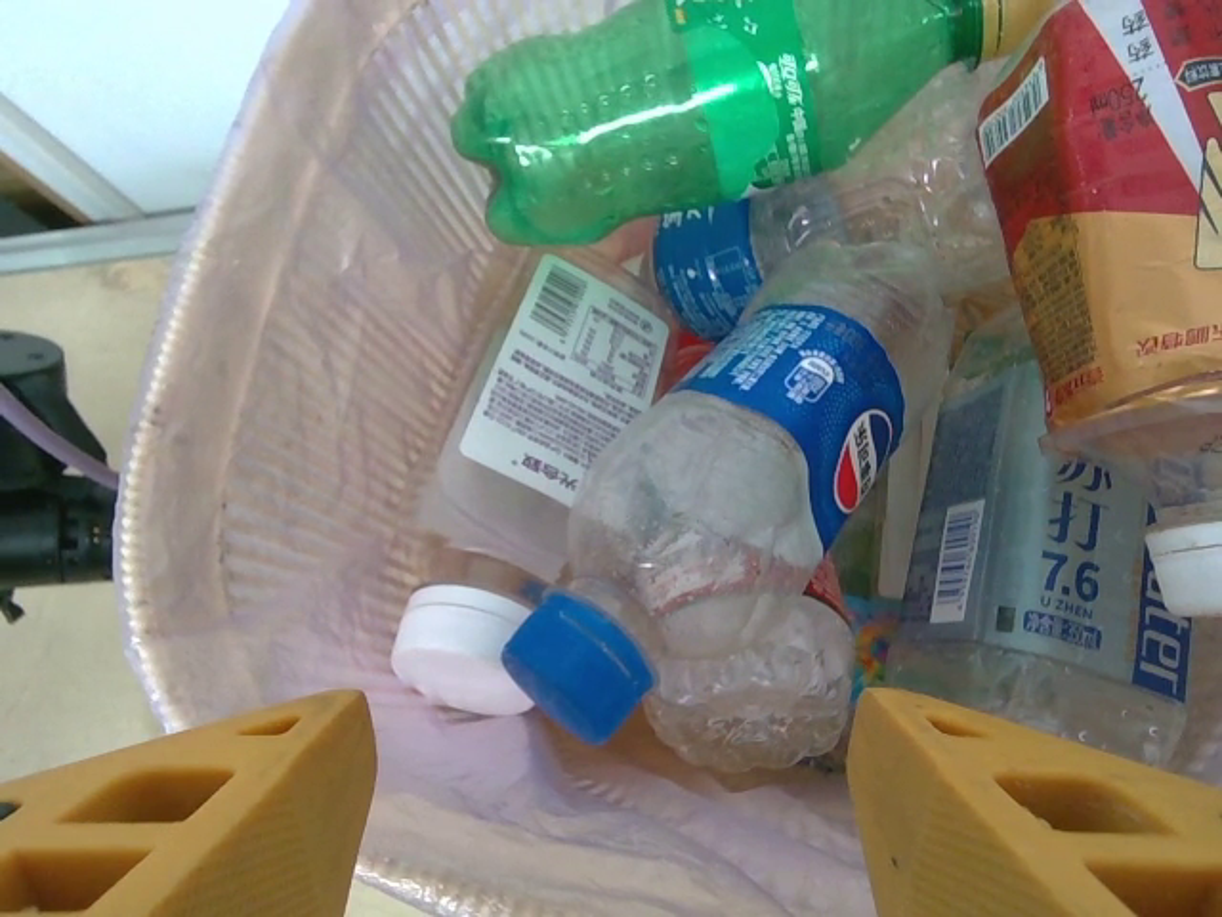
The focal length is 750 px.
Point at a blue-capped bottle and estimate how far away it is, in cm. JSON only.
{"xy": [745, 461], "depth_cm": 16.6}
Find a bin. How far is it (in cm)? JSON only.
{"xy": [287, 421], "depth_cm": 18.4}
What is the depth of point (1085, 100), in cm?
15.5
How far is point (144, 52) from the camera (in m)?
0.565
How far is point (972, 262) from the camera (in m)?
0.217
